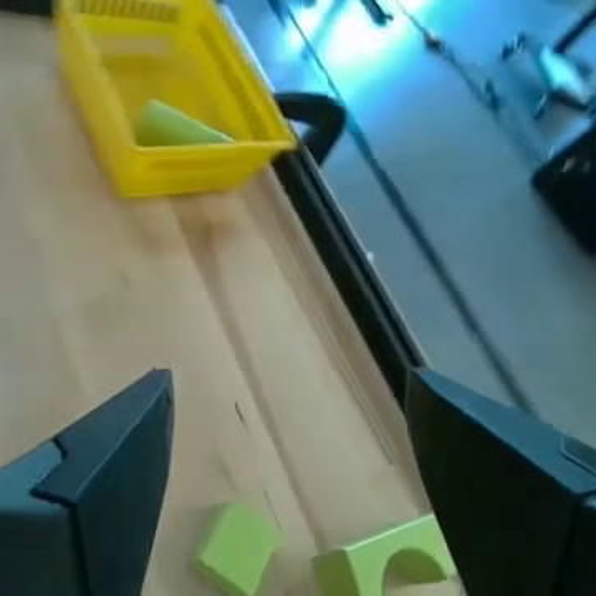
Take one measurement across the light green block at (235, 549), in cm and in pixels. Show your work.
True size ≈ 3.1 cm
Opposite edges: (205, 535), (267, 564)
Apparent size = √((267 - 205)² + (564 - 535)²) = 68 px
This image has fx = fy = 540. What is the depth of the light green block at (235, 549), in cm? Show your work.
Distance from the camera = focal length · true size / apparent size = 540 · 3.1 / 68 = 24.6 cm
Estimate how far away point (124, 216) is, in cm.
31.8
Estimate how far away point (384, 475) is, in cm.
30.3
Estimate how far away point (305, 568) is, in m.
0.257
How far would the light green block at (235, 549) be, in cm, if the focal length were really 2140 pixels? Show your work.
Distance from the camera = focal length · true size / apparent size = 2140 · 3.1 / 68 = 97.6 cm
